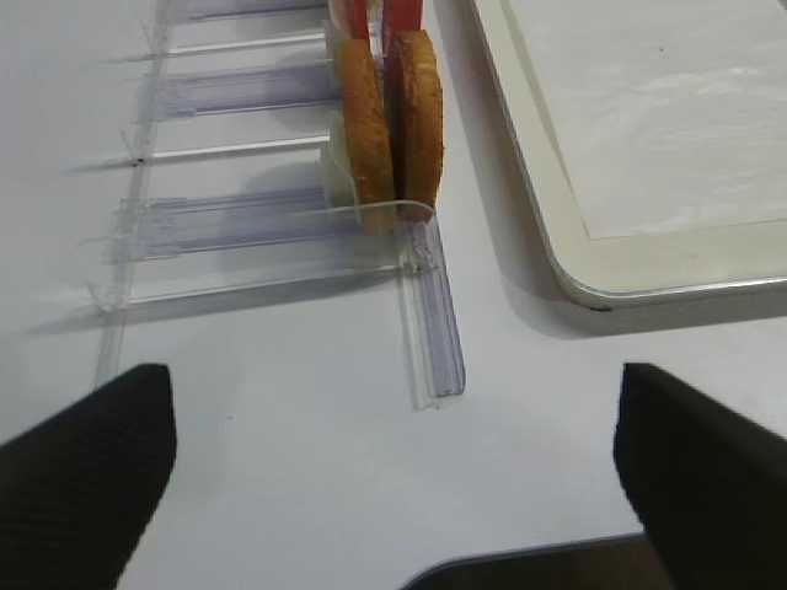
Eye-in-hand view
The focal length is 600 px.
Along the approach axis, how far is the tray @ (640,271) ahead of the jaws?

7.9 in along the approach axis.

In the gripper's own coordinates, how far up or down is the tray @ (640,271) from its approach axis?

It's 2.0 in down.

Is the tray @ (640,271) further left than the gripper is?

No

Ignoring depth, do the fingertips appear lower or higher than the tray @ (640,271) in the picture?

In the picture, the fingertips appear lower than the tray @ (640,271).

